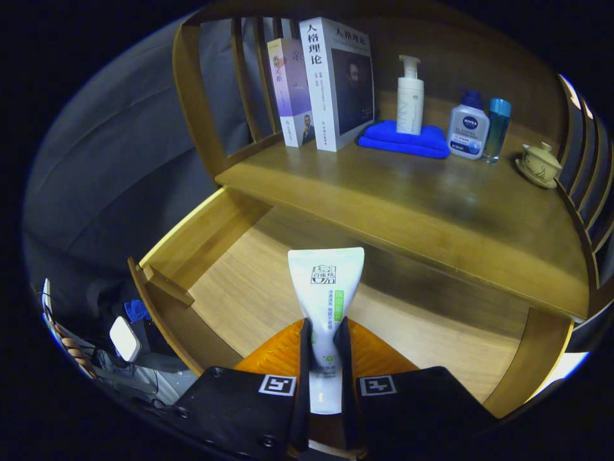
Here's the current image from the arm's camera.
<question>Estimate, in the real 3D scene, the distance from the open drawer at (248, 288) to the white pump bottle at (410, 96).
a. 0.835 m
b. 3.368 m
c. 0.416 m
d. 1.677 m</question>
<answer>c</answer>
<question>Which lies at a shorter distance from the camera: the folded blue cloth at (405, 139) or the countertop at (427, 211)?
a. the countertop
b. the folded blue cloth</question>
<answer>a</answer>
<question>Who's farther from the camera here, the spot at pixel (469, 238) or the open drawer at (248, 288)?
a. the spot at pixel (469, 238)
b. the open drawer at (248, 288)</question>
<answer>b</answer>
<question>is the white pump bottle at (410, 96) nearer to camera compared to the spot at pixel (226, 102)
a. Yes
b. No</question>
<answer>a</answer>
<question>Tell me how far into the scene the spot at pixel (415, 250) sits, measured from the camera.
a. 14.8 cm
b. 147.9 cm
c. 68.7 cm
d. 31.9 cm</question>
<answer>a</answer>
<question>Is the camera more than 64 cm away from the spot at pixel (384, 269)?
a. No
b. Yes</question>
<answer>a</answer>
